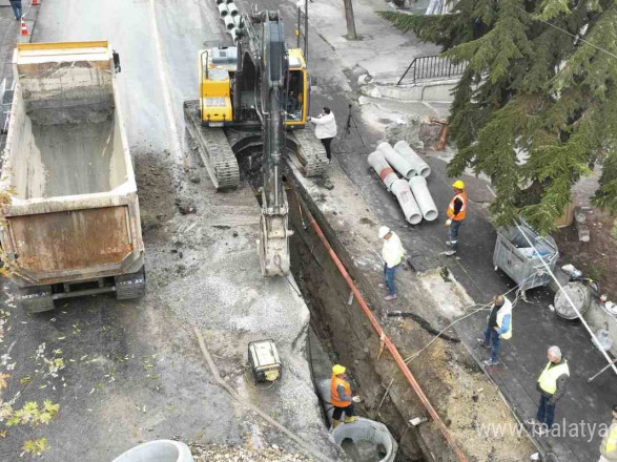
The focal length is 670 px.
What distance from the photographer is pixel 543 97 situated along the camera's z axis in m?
12.5

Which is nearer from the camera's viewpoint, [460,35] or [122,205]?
[122,205]

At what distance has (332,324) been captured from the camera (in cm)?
1422

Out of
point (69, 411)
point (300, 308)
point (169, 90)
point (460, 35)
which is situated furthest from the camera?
point (169, 90)

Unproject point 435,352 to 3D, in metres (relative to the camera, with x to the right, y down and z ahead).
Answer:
(2.23, 2.13, 11.85)

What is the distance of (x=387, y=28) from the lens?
82.4 feet

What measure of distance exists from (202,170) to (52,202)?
6.28 meters

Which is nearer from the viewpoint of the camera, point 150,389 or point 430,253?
point 150,389

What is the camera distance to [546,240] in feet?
42.4

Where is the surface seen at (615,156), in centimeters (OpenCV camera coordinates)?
(508, -123, 1123)

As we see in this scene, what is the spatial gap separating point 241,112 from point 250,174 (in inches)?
66.4

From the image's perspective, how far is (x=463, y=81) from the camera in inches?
572

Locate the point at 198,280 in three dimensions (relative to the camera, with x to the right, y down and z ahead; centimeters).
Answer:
(-207, 94, 1254)

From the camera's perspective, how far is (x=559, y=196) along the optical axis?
1092 centimetres

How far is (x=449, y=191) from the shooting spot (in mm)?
16138

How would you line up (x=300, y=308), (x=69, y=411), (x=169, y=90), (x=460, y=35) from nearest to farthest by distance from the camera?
(x=69, y=411) → (x=300, y=308) → (x=460, y=35) → (x=169, y=90)

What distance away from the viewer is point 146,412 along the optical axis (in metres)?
9.86

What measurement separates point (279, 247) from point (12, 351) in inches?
189

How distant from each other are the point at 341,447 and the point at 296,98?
8735mm

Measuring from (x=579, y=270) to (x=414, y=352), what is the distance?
162 inches

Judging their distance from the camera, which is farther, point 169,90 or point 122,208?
point 169,90

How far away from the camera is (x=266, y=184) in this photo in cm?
1273

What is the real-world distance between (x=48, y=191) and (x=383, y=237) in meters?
6.96
